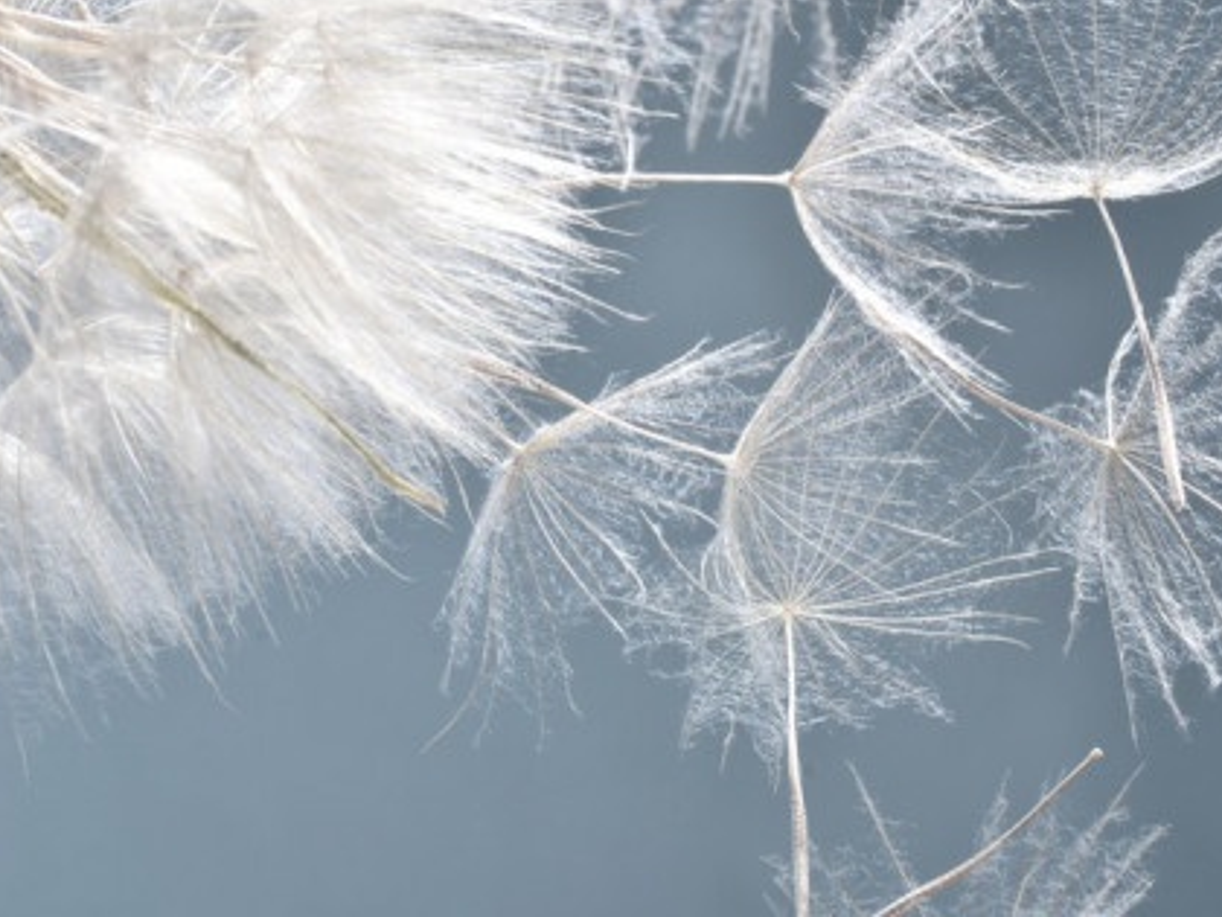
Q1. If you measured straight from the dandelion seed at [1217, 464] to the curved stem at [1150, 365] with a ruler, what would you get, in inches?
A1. Somewhere around 0.6 in.

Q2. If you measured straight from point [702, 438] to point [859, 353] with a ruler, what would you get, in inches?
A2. Somewhere around 0.6 in.

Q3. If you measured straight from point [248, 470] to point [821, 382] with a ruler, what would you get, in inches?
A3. Somewhere around 1.8 in.

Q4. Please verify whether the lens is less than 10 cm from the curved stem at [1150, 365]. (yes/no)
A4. no

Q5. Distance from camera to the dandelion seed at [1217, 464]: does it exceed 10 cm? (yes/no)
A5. yes

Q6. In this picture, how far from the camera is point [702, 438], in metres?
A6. 0.263 m from the camera.

